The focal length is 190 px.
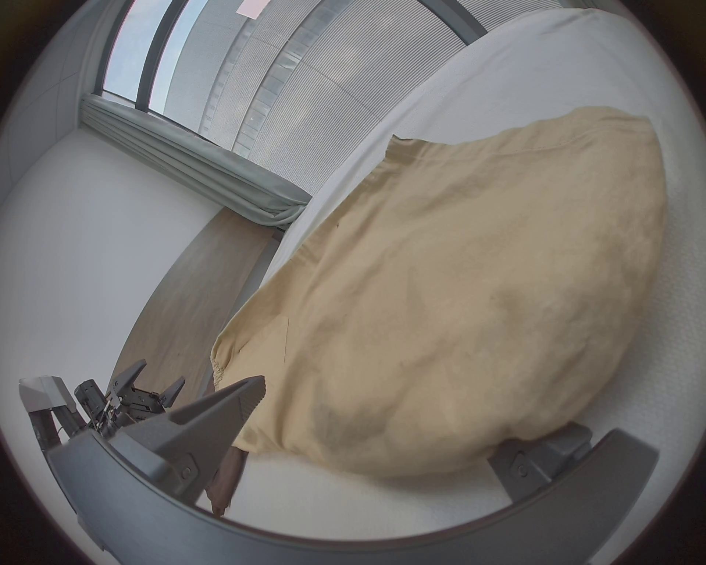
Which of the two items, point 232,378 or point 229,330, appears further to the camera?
point 229,330

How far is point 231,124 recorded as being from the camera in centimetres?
82.5

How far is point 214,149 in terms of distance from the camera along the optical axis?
824mm

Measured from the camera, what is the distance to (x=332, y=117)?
821 mm

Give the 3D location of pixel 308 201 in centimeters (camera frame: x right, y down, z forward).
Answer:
(-27.9, -51.9, 114.7)

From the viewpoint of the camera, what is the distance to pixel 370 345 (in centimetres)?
8.8

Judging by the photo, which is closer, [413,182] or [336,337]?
[336,337]

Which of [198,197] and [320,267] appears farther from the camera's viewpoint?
[198,197]

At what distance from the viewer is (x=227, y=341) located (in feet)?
0.93

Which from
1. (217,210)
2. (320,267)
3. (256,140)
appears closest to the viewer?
(320,267)

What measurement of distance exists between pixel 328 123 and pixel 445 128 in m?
1.00

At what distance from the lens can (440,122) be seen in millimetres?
183

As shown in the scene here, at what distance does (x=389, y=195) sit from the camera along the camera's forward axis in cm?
17.9

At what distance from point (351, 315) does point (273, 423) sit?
0.10 metres

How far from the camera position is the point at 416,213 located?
122 millimetres

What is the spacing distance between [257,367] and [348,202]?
0.736ft

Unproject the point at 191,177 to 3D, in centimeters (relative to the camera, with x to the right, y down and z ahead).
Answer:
(-101.5, -66.7, 87.7)

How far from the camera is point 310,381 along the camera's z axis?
0.11 metres

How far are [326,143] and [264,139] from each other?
0.38 metres

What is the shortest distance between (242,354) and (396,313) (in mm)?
271

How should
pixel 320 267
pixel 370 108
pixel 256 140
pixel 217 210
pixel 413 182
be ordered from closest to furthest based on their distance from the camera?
pixel 413 182 → pixel 320 267 → pixel 370 108 → pixel 256 140 → pixel 217 210

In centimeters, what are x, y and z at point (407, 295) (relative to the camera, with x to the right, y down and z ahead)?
(2.5, 0.6, 8.5)

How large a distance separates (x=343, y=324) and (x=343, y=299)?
0.66 inches
